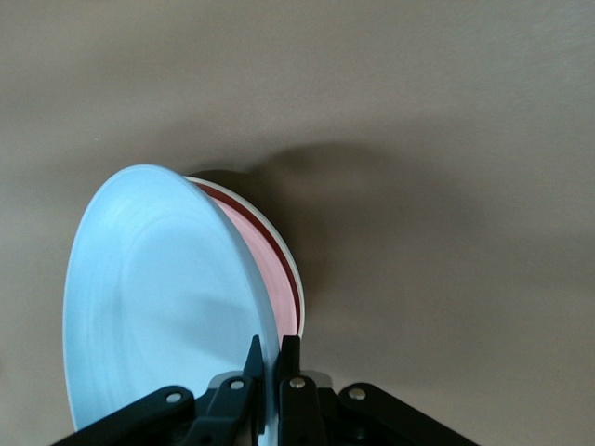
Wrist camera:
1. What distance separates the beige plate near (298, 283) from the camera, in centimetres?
24.6 centimetres
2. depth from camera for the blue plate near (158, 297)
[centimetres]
22.0 centimetres
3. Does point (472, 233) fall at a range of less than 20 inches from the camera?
Yes
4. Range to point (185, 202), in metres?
0.190 metres
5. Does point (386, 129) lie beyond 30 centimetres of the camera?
No
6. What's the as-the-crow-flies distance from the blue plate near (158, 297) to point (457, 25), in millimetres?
234 millimetres
